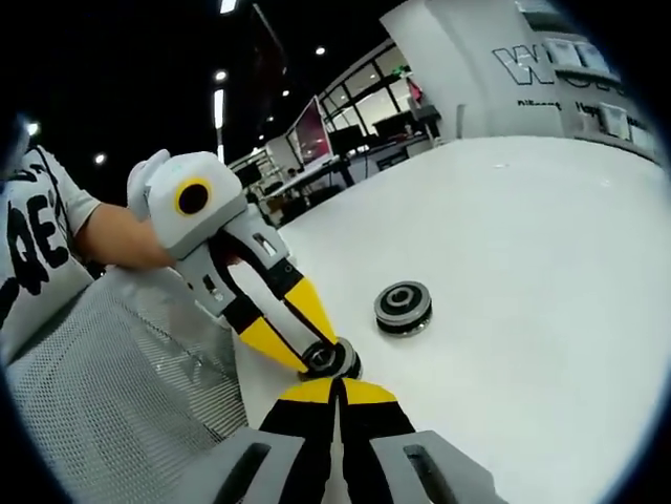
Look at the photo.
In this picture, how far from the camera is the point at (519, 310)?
11.3 cm.

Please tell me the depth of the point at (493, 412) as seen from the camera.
7.5 cm.

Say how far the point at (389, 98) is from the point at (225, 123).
266.8 cm.

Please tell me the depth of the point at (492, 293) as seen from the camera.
13.8 cm.

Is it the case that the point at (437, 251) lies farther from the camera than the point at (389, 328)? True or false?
True.

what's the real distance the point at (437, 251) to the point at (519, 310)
11.5 cm.

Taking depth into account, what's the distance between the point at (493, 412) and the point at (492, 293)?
9.2 cm.

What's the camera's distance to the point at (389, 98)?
262.2 cm.

